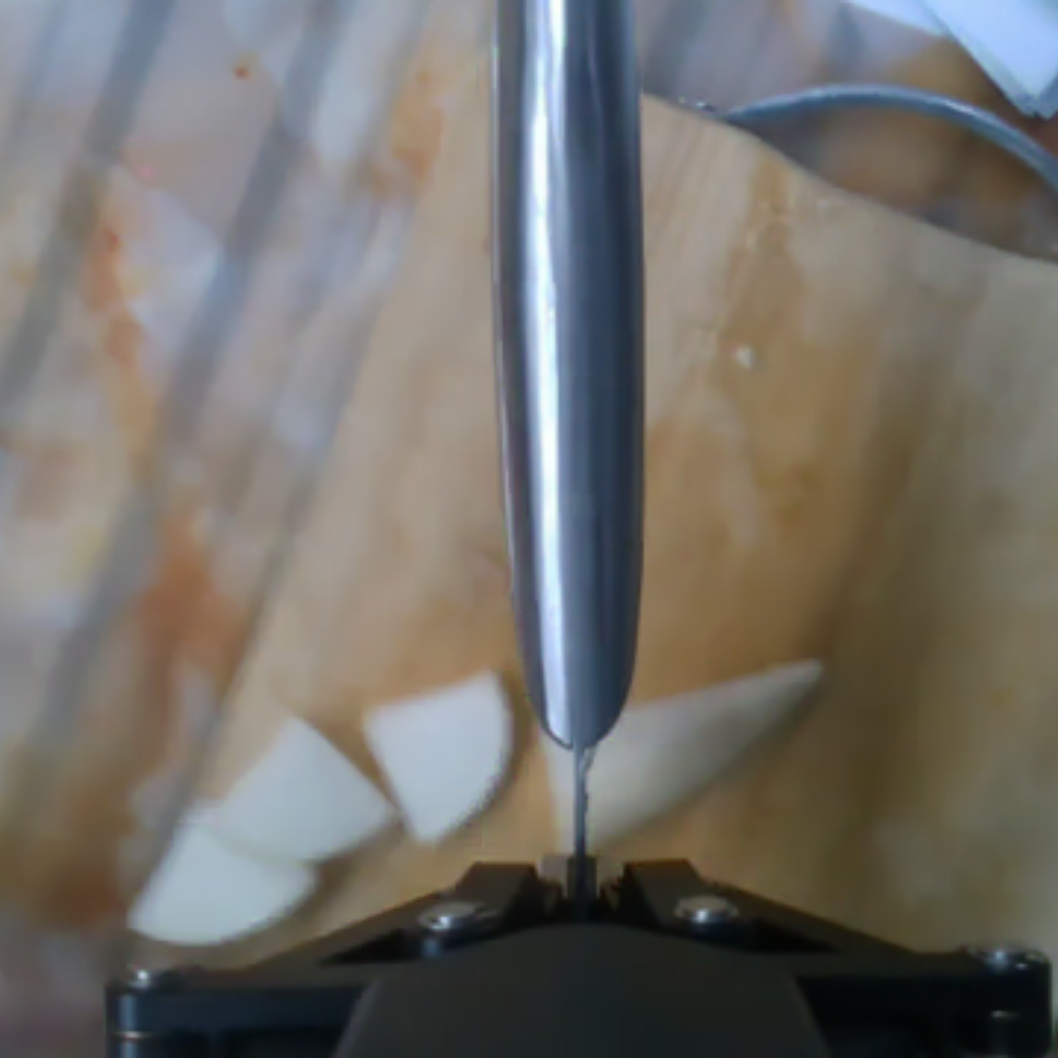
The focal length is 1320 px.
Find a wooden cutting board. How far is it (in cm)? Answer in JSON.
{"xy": [985, 445], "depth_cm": 33.6}
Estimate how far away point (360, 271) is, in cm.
33.3
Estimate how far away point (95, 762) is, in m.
0.350
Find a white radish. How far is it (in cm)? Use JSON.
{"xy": [442, 730], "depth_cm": 33.1}
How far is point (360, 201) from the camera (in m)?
0.331
